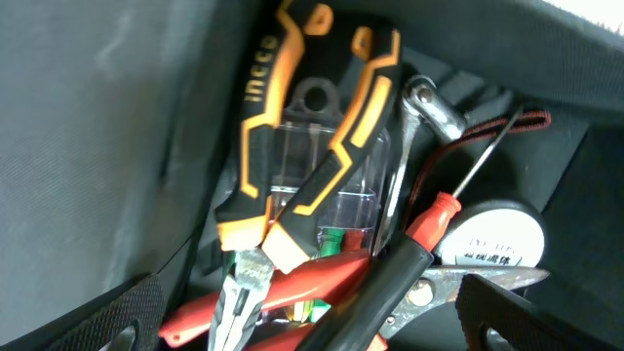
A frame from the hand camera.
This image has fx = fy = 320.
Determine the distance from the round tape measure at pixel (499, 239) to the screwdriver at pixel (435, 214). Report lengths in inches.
Around 1.3 in.
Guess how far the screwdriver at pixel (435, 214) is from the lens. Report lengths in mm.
Close to 131 mm.
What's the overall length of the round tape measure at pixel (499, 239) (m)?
It's 0.042 m long.
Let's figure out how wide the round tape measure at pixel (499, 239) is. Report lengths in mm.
Probably around 28 mm.
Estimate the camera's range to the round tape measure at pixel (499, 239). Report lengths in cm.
Around 13.5 cm.
